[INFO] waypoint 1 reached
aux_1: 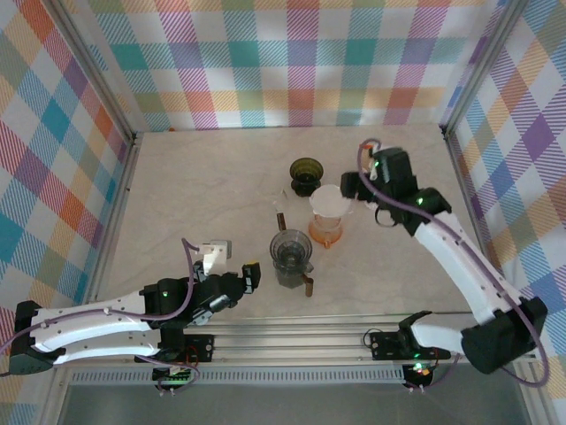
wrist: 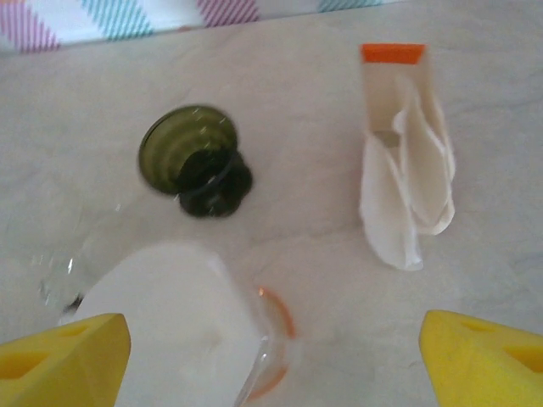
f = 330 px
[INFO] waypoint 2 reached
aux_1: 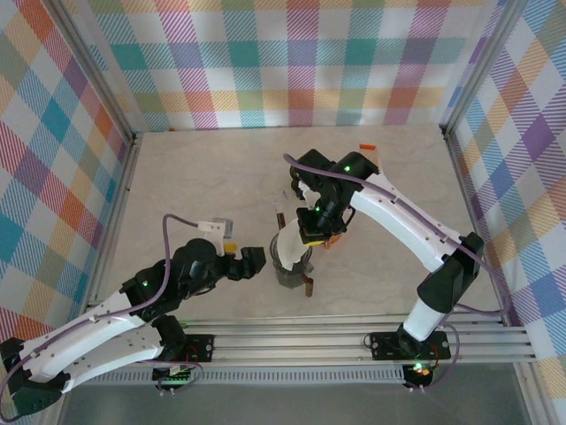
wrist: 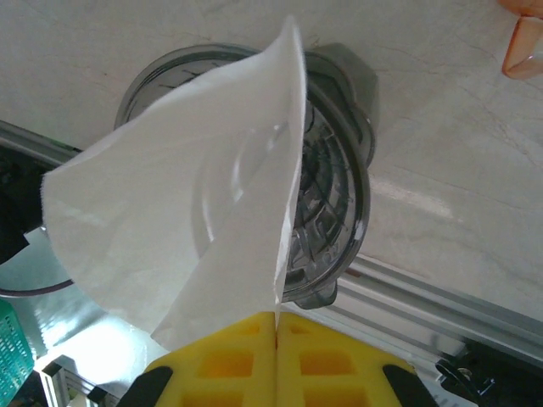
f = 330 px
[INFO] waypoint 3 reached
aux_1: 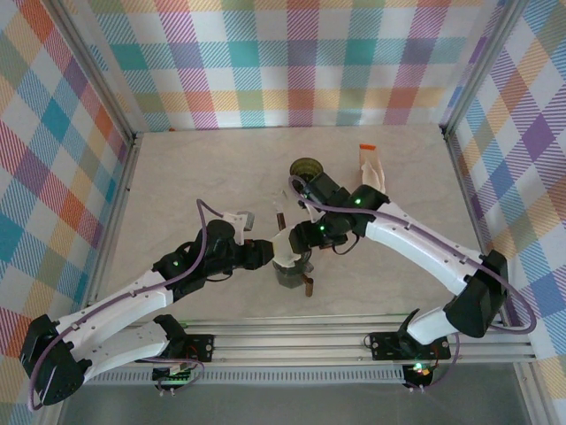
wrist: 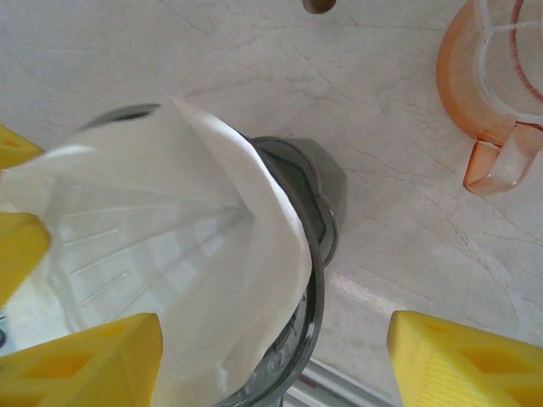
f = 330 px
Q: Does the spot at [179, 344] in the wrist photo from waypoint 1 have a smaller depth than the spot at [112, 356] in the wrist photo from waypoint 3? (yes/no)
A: No.
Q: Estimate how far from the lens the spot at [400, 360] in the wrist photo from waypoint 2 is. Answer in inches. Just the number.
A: 2.6
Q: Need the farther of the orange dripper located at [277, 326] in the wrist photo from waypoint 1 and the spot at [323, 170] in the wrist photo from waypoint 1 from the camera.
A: spot at [323, 170] in the wrist photo from waypoint 1
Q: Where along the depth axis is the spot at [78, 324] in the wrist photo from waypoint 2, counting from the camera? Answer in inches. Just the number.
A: 22.9
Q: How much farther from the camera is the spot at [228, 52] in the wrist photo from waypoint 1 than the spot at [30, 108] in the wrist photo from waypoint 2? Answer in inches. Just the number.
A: 4.0
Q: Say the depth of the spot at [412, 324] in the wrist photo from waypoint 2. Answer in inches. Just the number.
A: 13.2
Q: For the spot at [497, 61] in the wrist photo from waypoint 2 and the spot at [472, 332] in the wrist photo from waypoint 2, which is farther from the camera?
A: spot at [472, 332] in the wrist photo from waypoint 2
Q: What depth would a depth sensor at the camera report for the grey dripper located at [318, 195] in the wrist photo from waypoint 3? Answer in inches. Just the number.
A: 6.4
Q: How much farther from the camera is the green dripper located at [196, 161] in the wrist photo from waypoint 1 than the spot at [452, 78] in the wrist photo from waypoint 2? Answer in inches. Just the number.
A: 5.5
